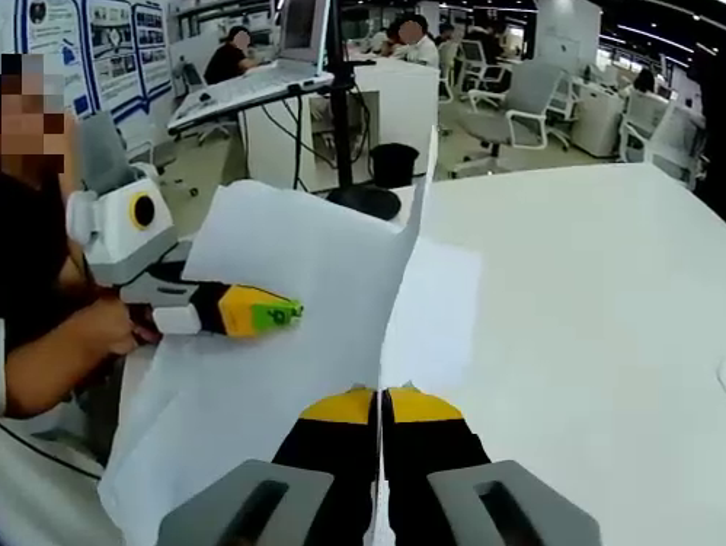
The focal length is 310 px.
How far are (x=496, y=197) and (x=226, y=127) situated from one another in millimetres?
3637

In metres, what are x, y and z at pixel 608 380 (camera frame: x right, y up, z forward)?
(0.207, -0.098, 0.187)

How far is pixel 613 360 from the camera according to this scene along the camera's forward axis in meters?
0.199

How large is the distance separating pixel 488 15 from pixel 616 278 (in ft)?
16.894

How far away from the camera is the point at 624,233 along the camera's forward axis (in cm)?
32.5

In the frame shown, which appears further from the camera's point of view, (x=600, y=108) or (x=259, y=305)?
(x=600, y=108)

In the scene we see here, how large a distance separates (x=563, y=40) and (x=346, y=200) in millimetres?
5850

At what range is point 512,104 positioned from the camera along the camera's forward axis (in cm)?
168.1

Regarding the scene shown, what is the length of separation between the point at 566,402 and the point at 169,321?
0.289m

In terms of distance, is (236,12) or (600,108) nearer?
(600,108)

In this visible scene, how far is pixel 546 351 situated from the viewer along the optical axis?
0.220 m

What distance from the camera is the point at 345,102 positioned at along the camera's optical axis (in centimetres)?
60.0

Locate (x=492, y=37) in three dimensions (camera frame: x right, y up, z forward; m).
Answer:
(1.696, 3.127, 2.908)

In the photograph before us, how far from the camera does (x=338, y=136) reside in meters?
0.656

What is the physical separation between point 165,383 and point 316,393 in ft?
0.451

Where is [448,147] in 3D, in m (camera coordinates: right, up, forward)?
(0.758, 1.109, 2.486)

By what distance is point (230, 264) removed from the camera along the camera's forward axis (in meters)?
0.218

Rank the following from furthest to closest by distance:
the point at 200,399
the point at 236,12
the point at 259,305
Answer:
the point at 236,12 → the point at 200,399 → the point at 259,305

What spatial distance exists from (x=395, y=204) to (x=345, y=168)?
0.383 meters

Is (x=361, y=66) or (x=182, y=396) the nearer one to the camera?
(x=182, y=396)

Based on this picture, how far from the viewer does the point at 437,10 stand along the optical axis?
3.929 metres

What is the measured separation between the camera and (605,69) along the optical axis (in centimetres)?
321.3

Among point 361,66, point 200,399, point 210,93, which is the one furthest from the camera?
point 361,66
